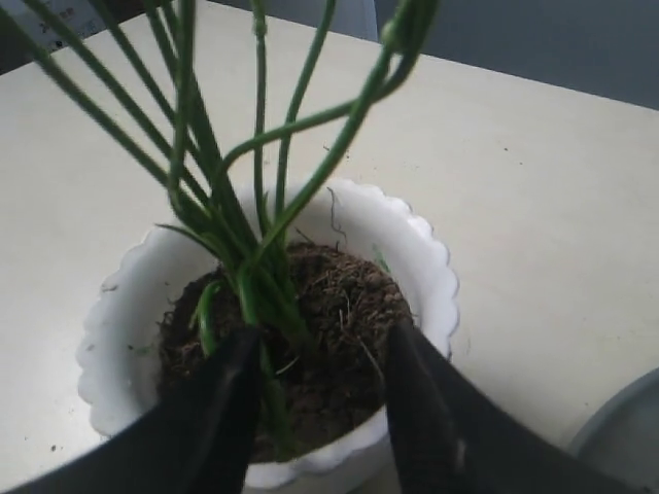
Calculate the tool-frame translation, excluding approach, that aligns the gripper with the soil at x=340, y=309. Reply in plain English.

Move the gripper 0.6 centimeters to the right and 2.8 centimeters down.

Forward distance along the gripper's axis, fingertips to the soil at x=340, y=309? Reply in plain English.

The soil at x=340, y=309 is 7.2 centimeters ahead.

